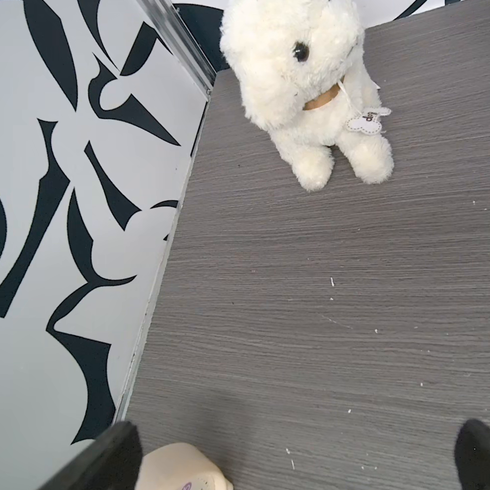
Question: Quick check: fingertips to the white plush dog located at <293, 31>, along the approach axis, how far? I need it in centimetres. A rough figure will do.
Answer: 23 cm

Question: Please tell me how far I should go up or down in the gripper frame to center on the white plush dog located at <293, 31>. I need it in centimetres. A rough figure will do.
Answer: up: 11 cm

